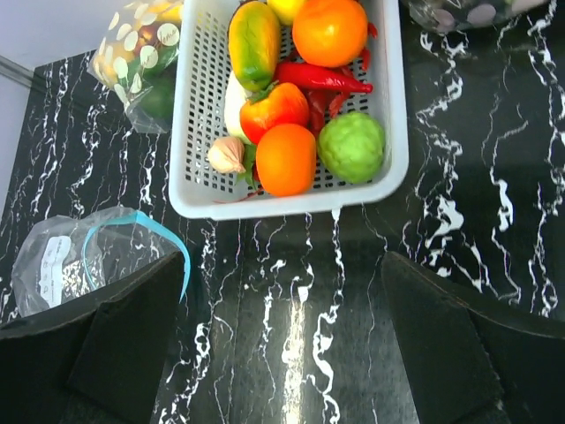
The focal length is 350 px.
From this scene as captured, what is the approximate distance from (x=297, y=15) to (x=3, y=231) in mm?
720

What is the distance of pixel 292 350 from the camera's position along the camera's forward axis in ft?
1.357

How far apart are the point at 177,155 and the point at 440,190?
11.94 inches

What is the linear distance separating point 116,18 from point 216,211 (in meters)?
0.376

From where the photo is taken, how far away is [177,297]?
0.143 meters

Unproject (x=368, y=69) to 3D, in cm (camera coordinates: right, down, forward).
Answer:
(9.6, -17.0, 40.0)

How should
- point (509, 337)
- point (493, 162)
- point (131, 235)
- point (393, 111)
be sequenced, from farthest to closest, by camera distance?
point (131, 235) → point (493, 162) → point (393, 111) → point (509, 337)

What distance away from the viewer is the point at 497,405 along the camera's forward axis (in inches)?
2.77

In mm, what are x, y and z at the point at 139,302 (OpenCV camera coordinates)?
(-45, 27, 105)

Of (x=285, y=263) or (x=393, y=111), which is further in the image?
(x=285, y=263)

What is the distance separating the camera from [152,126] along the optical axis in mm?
514

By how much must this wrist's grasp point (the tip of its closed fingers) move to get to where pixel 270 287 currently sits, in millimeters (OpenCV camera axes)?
(-18, 72, 291)

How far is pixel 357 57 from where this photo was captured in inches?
15.81

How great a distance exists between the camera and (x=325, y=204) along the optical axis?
0.322m

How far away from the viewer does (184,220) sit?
51.7cm

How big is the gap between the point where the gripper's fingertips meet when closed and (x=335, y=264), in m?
0.274

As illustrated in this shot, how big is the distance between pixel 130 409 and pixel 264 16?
420 millimetres

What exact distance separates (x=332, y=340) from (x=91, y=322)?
0.353 metres

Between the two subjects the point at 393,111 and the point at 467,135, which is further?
the point at 467,135

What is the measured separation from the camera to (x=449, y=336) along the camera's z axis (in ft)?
0.294

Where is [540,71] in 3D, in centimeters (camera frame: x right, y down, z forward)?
(27.2, -15.3, 36.5)

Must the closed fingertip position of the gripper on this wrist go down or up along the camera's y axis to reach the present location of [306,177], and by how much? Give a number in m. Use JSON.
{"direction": "up", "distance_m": 0.058}

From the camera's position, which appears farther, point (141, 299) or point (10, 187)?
point (10, 187)

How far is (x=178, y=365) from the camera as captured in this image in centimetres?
47.3

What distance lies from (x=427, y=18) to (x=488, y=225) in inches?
9.94

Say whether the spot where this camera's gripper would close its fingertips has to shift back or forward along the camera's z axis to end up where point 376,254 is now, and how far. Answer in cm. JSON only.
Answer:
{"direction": "forward", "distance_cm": 24.7}

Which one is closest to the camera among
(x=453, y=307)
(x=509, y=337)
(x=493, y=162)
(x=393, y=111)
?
(x=509, y=337)
